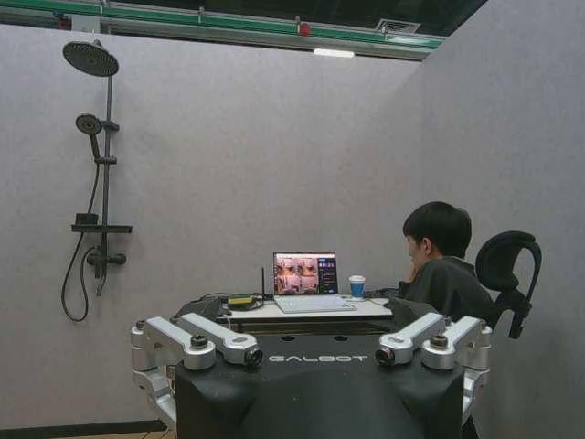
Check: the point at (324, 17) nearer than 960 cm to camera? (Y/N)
Y
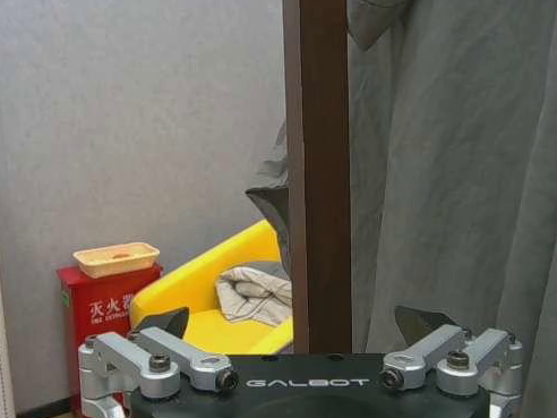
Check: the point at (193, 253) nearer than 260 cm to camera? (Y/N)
Y
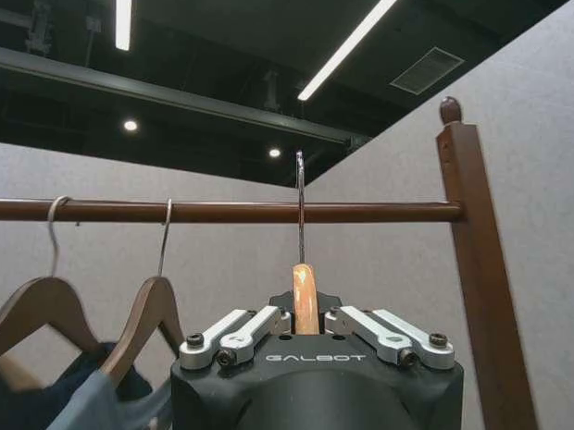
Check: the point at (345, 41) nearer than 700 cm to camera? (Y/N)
Y
